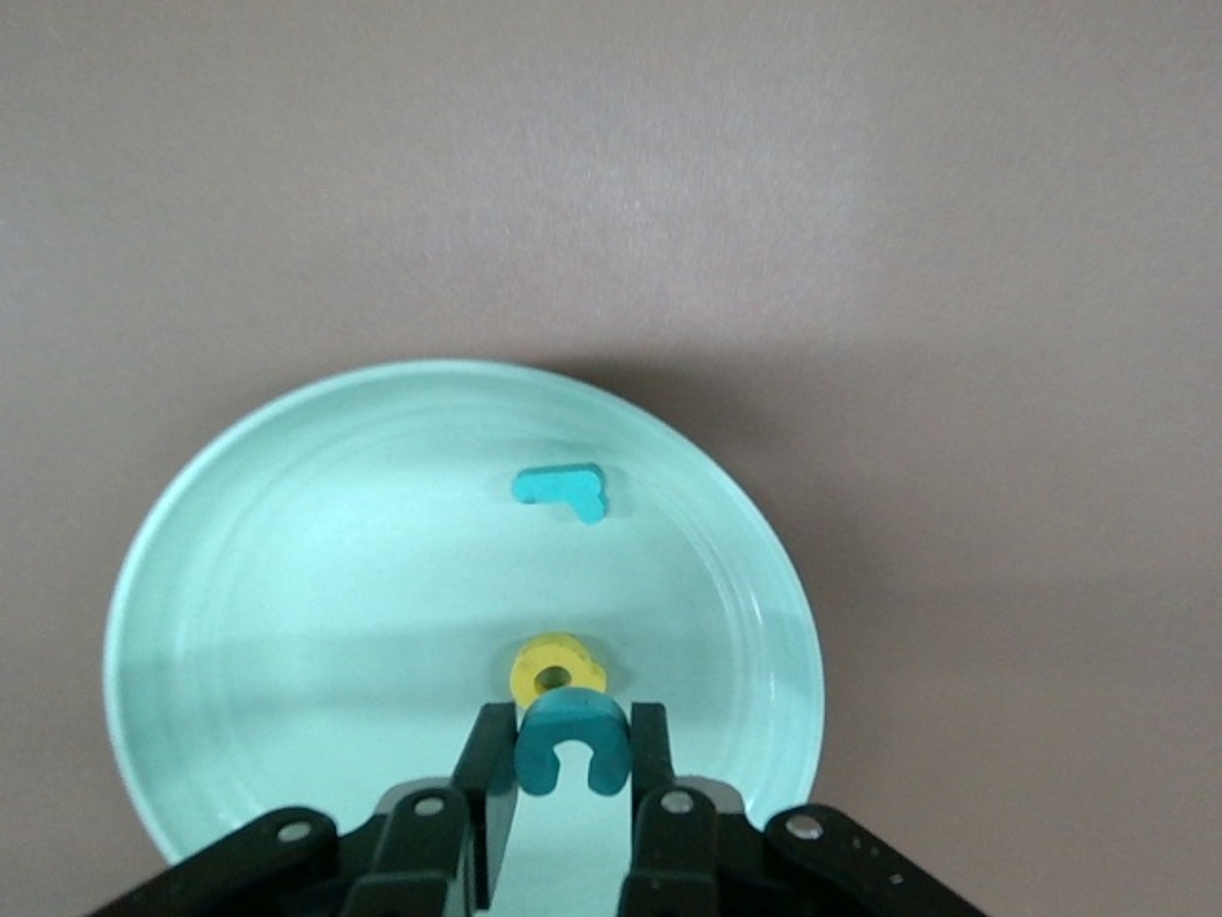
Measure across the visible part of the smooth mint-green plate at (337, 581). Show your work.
Actual span ≈ 18.4 cm
Opposite edges: (110, 622), (796, 579)
Span in the image = √((796 - 110)² + (622 - 579)²) = 687 px
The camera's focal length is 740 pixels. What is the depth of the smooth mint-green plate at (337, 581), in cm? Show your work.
Depth = focal length × actual span / span in the image = 740 × 18.4 / 687 = 19.8 cm
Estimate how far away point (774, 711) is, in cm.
21.5
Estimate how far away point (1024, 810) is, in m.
0.241
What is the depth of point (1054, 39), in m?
0.192
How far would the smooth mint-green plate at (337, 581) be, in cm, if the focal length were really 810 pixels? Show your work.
Depth = focal length × actual span / span in the image = 810 × 18.4 / 687 = 21.7 cm
